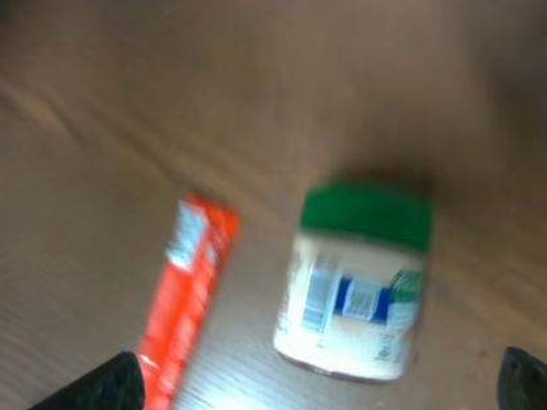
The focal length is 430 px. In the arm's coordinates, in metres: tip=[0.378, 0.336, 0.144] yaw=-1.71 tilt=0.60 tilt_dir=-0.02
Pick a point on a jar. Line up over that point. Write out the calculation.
Jar: at (354, 287)
Spot straight below the gripper: (329, 349)
Offset right in the picture ≈ 0.010 m
Offset up in the picture ≈ 0.027 m
Picture right, in the arm's axes = (cos(yaw), sin(yaw)) = (cos(-1.71), sin(-1.71)) = (-0.139, -0.990)
Picture up, in the arm's axes = (-sin(yaw), cos(yaw)) = (0.990, -0.139)
Move = offset right · picture right + offset up · picture up = 0.010 · (-0.139, -0.990) + 0.027 · (0.990, -0.139) = (0.025, -0.014) m
New position = tip + move = (0.378, 0.336) + (0.025, -0.014) = (0.403, 0.322) m
Length of the move = √(0.025² + (-0.014)²) = 0.029 m
Lined up before moving (within 0.02 m)? 0.029 ≥ 0.02, so no
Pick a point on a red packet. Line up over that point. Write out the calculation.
Red packet: at (182, 314)
Spot straight below the gripper: (329, 349)
Offset right in the picture ≈ -0.089 m
Offset up in the picture ≈ 0.013 m
Picture right, in the arm's axes = (cos(yaw), sin(yaw)) = (cos(-1.71), sin(-1.71)) = (-0.139, -0.990)
Picture up, in the arm's axes = (-sin(yaw), cos(yaw)) = (0.990, -0.139)
Move = offset right · picture right + offset up · picture up = -0.089 · (-0.139, -0.990) + 0.013 · (0.990, -0.139) = (0.025, 0.086) m
New position = tip + move = (0.378, 0.336) + (0.025, 0.086) = (0.403, 0.422) m
Length of the move = √(0.025² + 0.086²) = 0.090 m
Lined up before moving (within 0.02 m)? 0.090 ≥ 0.02, so no
